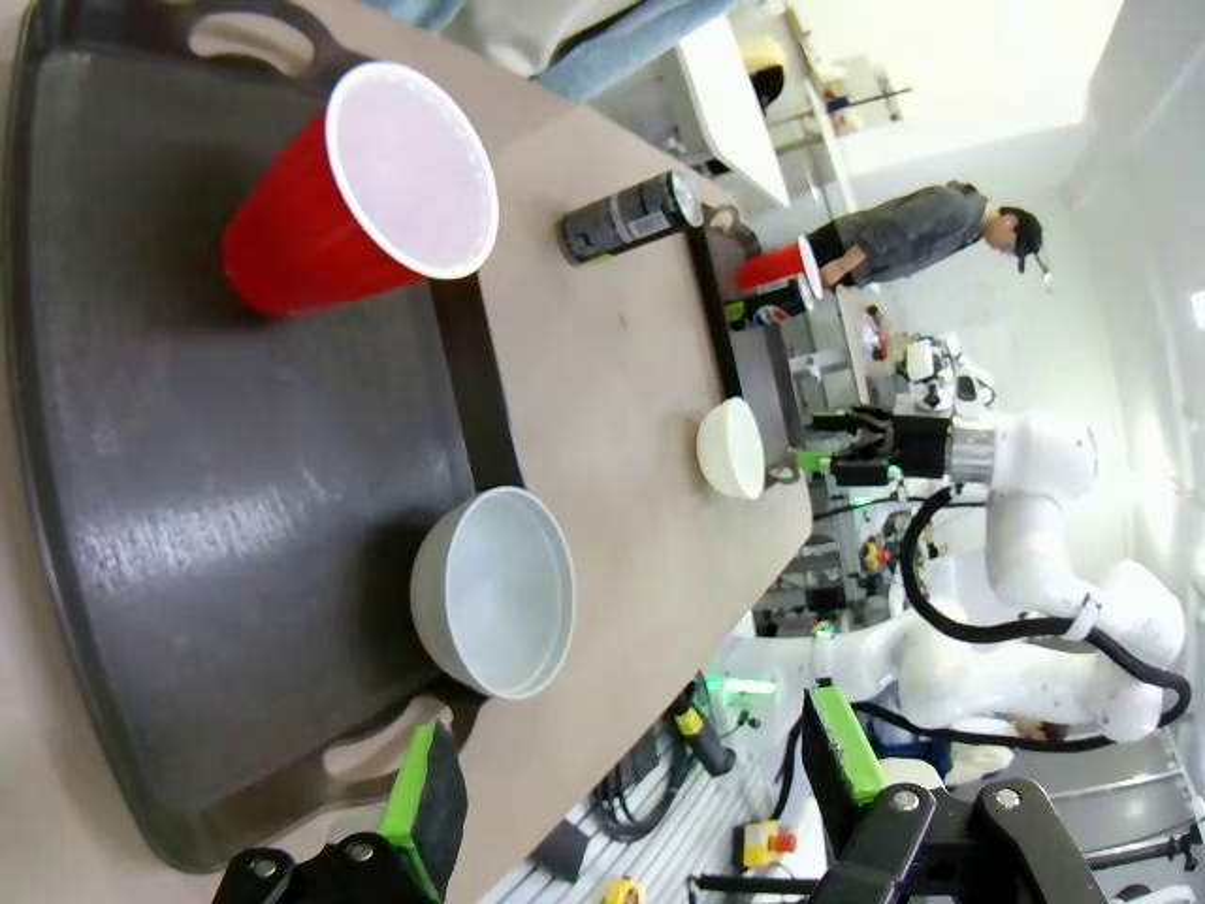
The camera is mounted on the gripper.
how wide the can at pixel (x=654, y=208) is?
1: 0.047 metres
2: 0.026 metres
Answer: 1
Distance, the white bowl at pixel (x=492, y=582) to the red cup at pixel (x=411, y=221)?
1: 0.215 metres
2: 0.148 metres
Answer: 1
Who's farther from the camera here, the white bowl at pixel (x=492, y=582) or the red cup at pixel (x=411, y=221)?
1: the white bowl
2: the red cup
Answer: 1
Checking: how far is the can at pixel (x=654, y=208) from my camera right now?
1: 0.514 metres
2: 0.304 metres
Answer: 1
